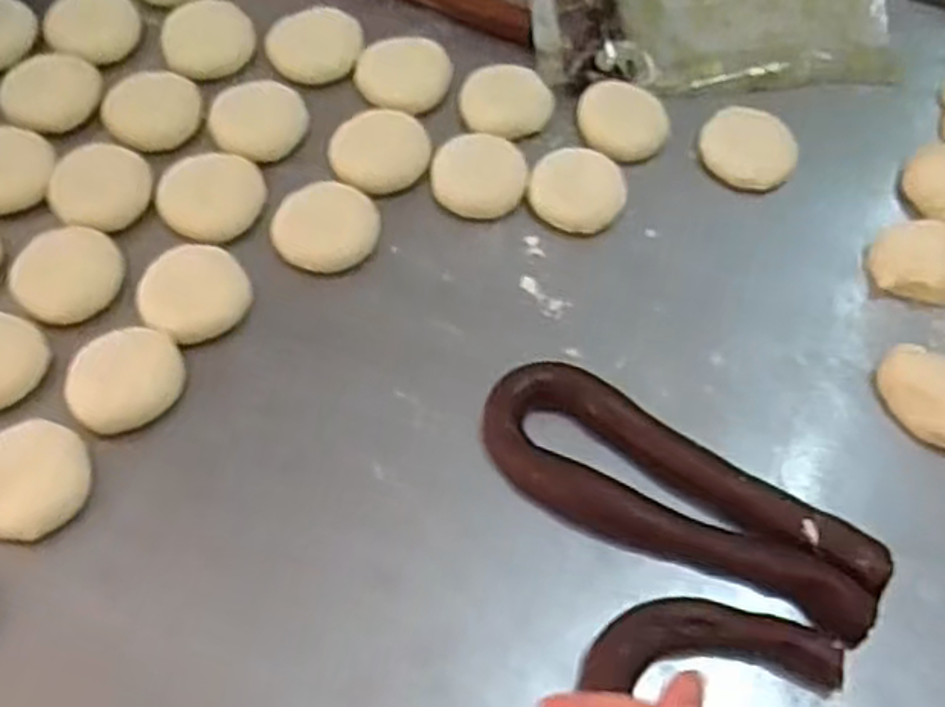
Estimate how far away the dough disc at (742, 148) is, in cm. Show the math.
Opposite edges: (697, 148), (799, 148)
True size ≈ 7.4 cm
Size in the image = 799 - 697 = 102 px
Focal length ≈ 990 px
Distance from the camera = focal length * true size / size in the image = 990 * 7.4 / 102 = 71.8 cm
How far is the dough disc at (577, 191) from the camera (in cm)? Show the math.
Opposite edges: (526, 193), (627, 193)
True size ≈ 7.1 cm
Size in the image = 627 - 526 = 101 px
Distance from the camera = focal length * true size / size in the image = 990 * 7.1 / 101 = 69.6 cm
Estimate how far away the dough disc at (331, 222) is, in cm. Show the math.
Opposite edges: (269, 227), (380, 227)
True size ≈ 7.6 cm
Size in the image = 380 - 269 = 111 px
Distance from the camera = focal length * true size / size in the image = 990 * 7.6 / 111 = 67.8 cm
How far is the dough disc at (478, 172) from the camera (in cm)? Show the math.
Opposite edges: (429, 177), (528, 177)
True size ≈ 7.0 cm
Size in the image = 528 - 429 = 99 px
Distance from the camera = focal length * true size / size in the image = 990 * 7.0 / 99 = 70.0 cm
